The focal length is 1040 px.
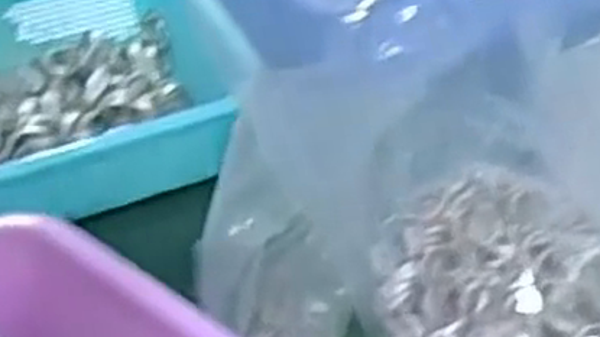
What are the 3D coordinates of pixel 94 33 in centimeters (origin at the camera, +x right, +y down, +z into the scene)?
(-13.4, -8.8, 67.2)

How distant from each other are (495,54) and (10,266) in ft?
0.951

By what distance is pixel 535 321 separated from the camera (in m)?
0.487

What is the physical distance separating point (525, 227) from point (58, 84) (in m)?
0.307

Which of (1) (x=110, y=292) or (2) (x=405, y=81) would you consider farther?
(2) (x=405, y=81)

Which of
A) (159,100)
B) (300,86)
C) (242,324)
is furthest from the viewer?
(159,100)

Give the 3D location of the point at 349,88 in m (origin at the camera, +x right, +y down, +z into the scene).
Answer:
(0.026, -0.043, 0.563)

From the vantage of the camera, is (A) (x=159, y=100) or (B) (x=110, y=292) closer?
(B) (x=110, y=292)

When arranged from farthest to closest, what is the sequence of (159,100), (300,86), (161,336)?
(159,100) > (300,86) > (161,336)

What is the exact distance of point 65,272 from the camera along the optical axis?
45.8 cm

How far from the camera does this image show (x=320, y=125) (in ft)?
1.795

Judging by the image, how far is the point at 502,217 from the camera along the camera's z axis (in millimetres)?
520

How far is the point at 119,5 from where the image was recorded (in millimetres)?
685

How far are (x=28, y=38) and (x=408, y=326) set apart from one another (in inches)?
14.70

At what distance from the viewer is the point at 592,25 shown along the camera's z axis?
2.059ft

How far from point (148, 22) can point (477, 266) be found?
29.3 centimetres

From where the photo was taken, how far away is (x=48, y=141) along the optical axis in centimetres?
62.1

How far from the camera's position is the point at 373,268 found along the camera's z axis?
1.678 ft

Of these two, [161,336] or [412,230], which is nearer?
[161,336]

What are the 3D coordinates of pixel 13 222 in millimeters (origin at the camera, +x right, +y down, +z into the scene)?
(-128, 24, 466)

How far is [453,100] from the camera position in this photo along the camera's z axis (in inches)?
22.44

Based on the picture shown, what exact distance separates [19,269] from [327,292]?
0.153 metres

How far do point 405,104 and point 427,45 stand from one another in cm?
4.6
